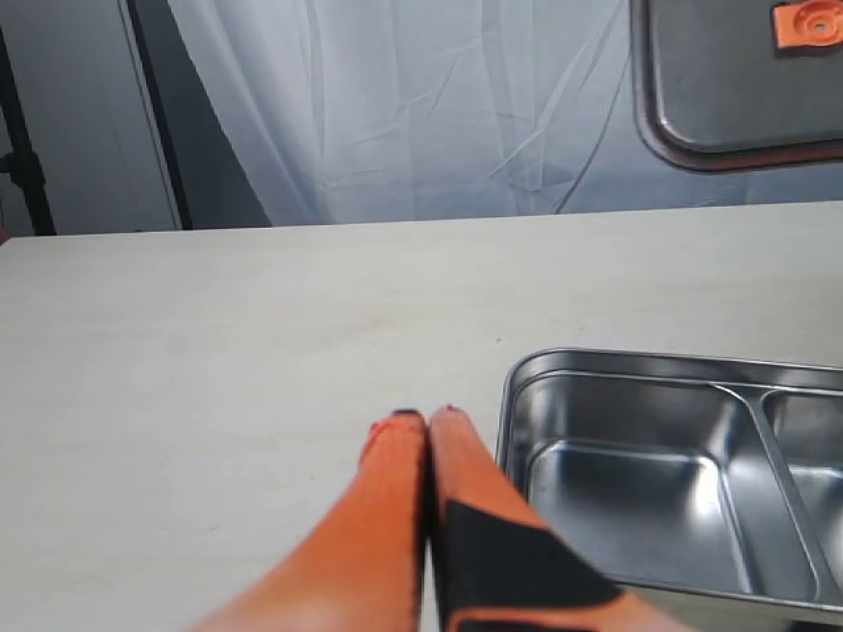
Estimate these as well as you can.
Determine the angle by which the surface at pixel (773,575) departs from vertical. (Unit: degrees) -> ~3°
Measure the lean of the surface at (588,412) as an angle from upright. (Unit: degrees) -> ~3°
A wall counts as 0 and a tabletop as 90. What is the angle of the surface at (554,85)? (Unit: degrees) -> ~2°
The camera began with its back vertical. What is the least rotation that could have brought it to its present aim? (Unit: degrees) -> ~32°
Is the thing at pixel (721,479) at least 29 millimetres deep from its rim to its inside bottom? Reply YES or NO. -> YES
